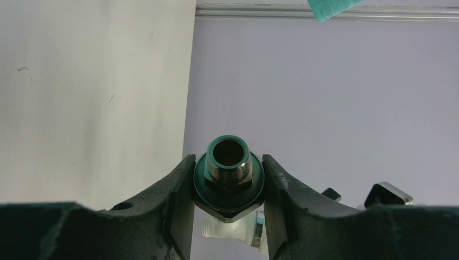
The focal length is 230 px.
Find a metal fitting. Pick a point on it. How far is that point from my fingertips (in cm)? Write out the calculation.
Where the fingertips would meet: pixel (230, 160), depth: about 14.9 cm
Metal fitting: pixel (228, 178), depth: about 11.0 cm
Forward = object depth - fingertip depth = 11.0 - 14.9 = -3.9 cm
Right of the fingertips: about 0.0 cm
Down from the fingertips: about 0.4 cm
Total distance = sqrt(forward^2 + right^2 + down^2) = sqrt((-3.9)^2 + 0.0^2 + 0.4^2) = 3.9 cm
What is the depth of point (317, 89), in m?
0.73
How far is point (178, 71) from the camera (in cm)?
63.4
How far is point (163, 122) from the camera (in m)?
0.56
